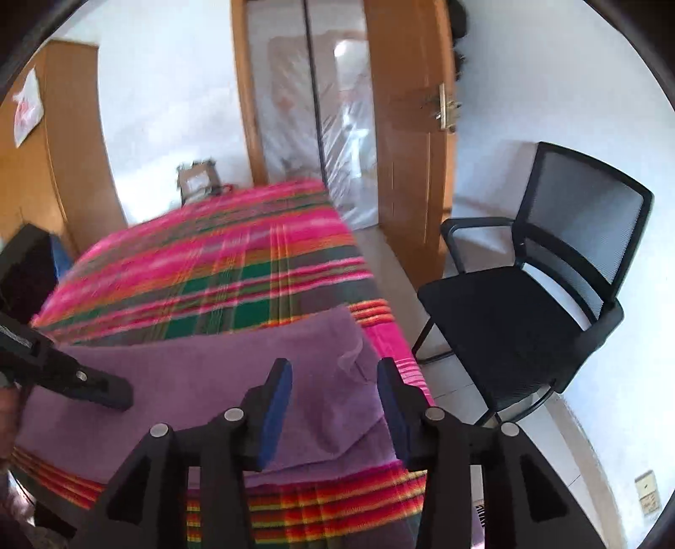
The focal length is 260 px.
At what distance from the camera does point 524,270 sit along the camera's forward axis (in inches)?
29.69

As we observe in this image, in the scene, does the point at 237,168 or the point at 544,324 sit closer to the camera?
the point at 544,324

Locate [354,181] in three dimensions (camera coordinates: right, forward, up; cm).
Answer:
(14.7, 179.2, 85.8)

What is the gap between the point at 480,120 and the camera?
0.769m

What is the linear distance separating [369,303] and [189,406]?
0.170 meters

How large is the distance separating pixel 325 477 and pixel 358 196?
1.958m

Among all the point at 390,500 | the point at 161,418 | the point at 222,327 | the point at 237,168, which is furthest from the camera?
the point at 237,168

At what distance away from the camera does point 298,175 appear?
1.671 metres

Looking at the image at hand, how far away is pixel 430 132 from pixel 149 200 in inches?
63.91

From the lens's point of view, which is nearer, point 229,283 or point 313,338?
point 313,338

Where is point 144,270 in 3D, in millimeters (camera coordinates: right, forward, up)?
(-315, 342, 44)

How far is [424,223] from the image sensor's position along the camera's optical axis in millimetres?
1074

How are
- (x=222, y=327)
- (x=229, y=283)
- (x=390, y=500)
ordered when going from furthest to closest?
(x=229, y=283), (x=222, y=327), (x=390, y=500)

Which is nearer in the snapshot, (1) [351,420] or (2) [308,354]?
(1) [351,420]

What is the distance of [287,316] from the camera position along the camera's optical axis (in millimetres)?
226

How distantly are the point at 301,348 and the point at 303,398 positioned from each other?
0.042 metres

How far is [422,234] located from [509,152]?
1.842ft

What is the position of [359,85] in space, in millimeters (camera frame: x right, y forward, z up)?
(169, 1341, 1456)

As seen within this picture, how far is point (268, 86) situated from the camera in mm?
1241

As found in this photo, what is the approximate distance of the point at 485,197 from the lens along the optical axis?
919 millimetres

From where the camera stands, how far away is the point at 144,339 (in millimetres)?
216

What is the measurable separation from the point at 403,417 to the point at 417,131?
1.168 m

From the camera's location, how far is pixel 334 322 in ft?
0.635
